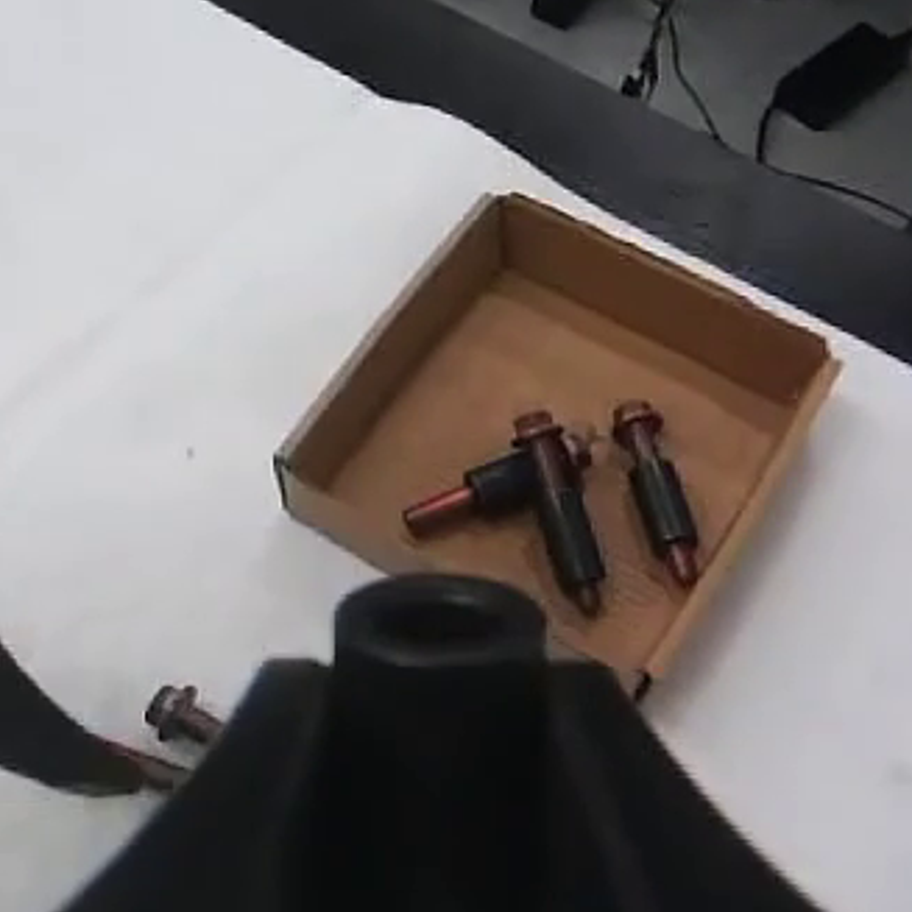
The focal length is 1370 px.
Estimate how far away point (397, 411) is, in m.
0.537
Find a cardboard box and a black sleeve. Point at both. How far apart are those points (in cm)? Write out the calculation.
Cardboard box: pixel (361, 397), depth ≈ 51.5 cm
Black sleeve: pixel (436, 893), depth ≈ 10.8 cm
Gap across the image ≈ 4.6 cm
Depth gap = 51.5 − 10.8 = 40.7 cm
Straight-line distance = √(gap across the image² + depth gap²) = √(4.6² + 40.7²) = 41.0 cm
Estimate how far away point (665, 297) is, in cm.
54.1
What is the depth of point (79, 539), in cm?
50.5
